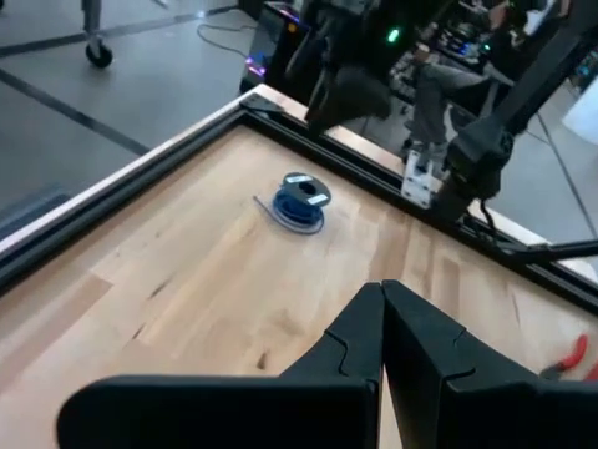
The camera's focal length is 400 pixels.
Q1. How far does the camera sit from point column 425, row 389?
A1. 0.065 metres

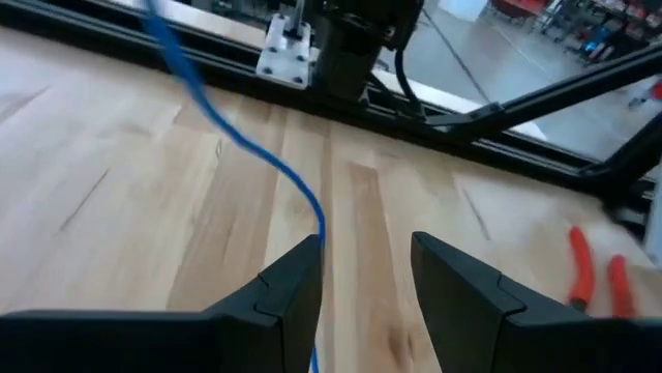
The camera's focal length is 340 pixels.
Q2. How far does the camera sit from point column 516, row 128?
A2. 0.452 metres

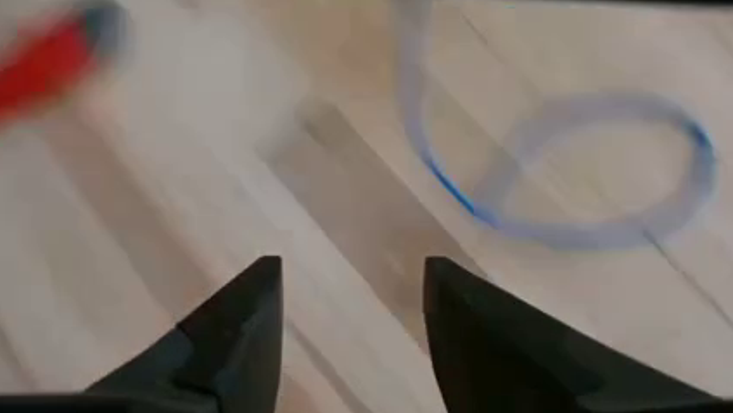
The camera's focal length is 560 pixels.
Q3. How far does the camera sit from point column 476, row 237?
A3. 0.259 metres

